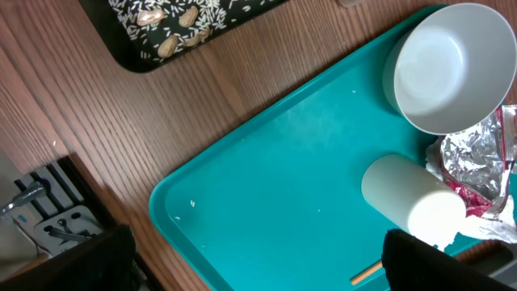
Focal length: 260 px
lateral correction for the bowl seen at (452, 65) = 8.4 inches to the right
claw alignment to the black tray seen at (178, 23) = 3.2 inches to the left and 2.6 inches up
required vertical fingertip shift to the bowl seen at (452, 65), wrist frame = 1.0 inches up
the black tray seen at (178, 23) forward distance from tips along the gripper's pointing direction = 8.6 inches
